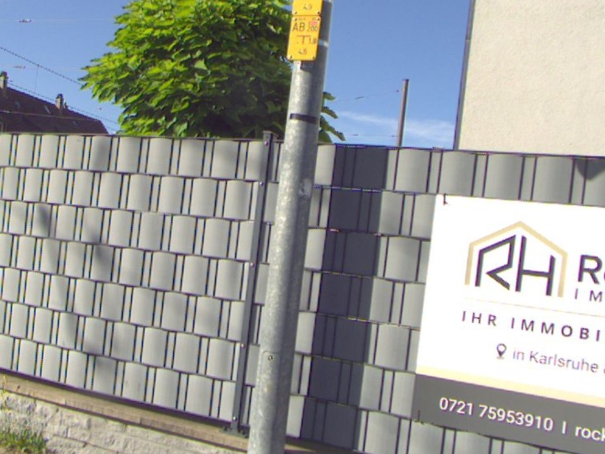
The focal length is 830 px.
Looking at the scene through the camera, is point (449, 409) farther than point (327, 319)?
No

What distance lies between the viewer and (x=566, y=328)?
12.3ft

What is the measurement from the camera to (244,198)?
429cm

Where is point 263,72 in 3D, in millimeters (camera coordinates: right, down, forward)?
(-305, -1092, 6197)

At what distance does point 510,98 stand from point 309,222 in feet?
16.4

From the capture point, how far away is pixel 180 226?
4.42m

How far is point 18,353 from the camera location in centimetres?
479

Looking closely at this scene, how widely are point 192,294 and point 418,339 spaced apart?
119 centimetres

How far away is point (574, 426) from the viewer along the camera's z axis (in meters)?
3.71

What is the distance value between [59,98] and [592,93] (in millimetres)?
65242

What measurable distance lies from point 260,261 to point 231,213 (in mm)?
295

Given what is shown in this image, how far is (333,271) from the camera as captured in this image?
4109mm

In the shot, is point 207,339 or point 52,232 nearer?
point 207,339

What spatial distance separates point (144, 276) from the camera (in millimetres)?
4467

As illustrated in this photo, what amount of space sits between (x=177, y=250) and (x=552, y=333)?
6.13 feet

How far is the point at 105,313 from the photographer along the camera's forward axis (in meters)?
4.52

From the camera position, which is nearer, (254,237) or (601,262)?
(601,262)

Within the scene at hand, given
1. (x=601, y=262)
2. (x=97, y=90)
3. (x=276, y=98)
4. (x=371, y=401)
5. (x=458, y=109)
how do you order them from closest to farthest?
1. (x=601, y=262)
2. (x=371, y=401)
3. (x=276, y=98)
4. (x=97, y=90)
5. (x=458, y=109)

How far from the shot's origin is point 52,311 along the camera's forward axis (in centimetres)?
469

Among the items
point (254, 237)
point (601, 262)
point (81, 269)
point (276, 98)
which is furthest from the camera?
point (276, 98)

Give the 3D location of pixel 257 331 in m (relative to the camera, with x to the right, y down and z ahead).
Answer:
(-0.24, 0.51, 4.21)

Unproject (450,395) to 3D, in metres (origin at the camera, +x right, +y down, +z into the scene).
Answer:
(0.65, 0.73, 3.87)

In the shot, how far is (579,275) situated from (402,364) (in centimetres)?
84
